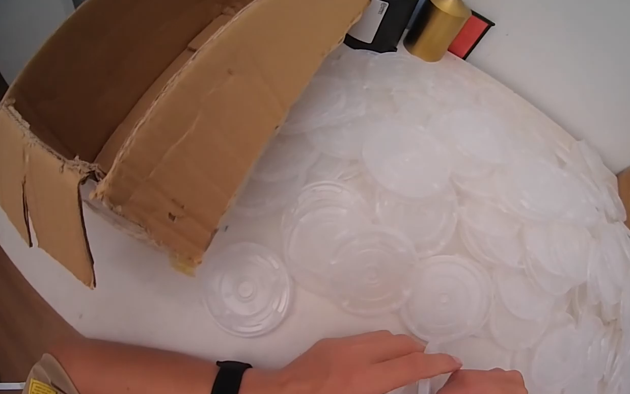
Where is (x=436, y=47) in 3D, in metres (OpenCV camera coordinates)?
(0.172, -0.238, 0.422)

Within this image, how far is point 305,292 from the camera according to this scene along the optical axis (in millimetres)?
288

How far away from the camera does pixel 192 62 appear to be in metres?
0.163

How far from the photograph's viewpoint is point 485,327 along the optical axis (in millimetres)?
279

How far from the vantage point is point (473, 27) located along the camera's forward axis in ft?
1.333

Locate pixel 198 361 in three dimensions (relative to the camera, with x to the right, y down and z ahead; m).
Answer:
(-0.102, 0.124, 0.216)

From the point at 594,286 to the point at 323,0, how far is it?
43.0 centimetres

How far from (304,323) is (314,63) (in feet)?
0.758

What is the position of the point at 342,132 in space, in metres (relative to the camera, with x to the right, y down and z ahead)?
(0.026, -0.066, 0.316)

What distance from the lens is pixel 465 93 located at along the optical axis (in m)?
0.373

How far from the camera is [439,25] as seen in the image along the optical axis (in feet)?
1.256

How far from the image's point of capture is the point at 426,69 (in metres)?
0.392

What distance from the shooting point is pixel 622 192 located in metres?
0.393

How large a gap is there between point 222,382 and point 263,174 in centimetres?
18.9

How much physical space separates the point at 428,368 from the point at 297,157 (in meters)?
0.216

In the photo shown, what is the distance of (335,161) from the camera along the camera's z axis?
0.309 m
